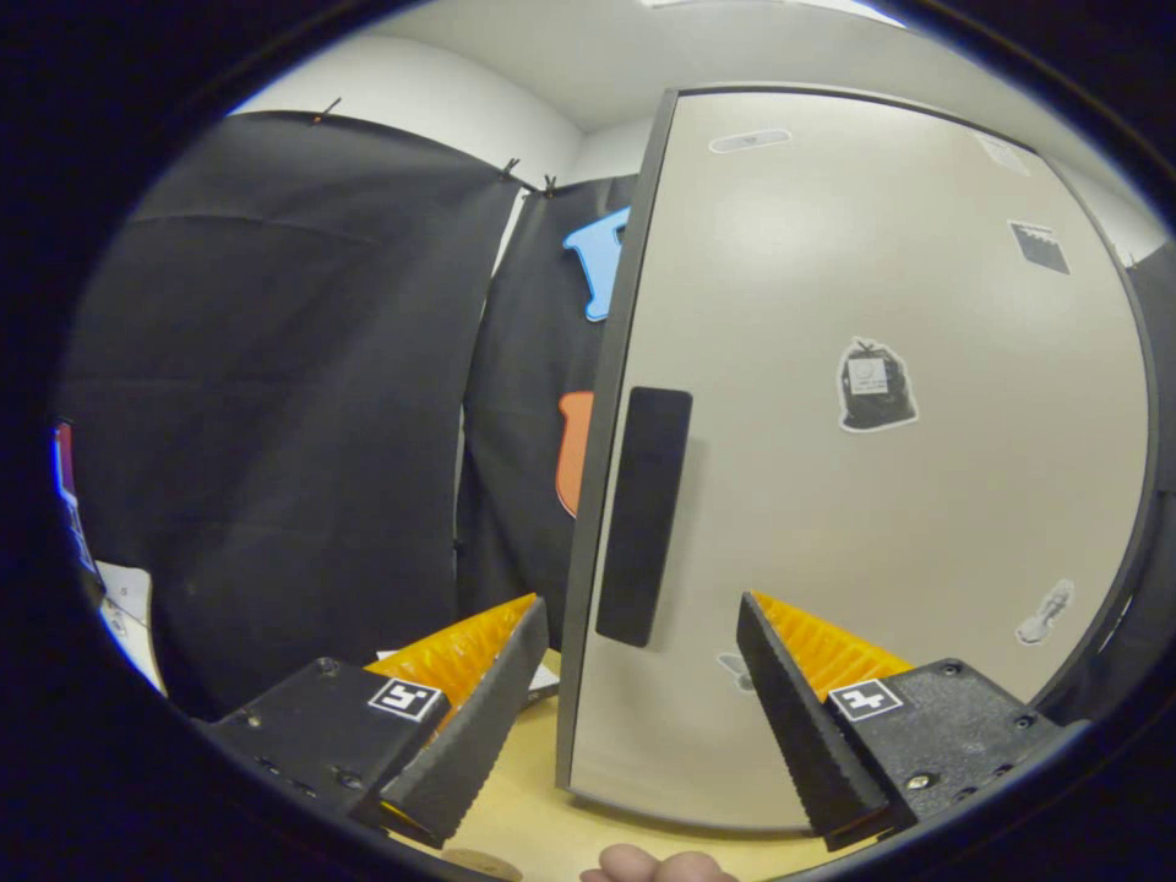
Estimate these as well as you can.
Measure the width of the black bar handle from the image.
32 mm
What depth does the camera see the black bar handle at?
195 mm
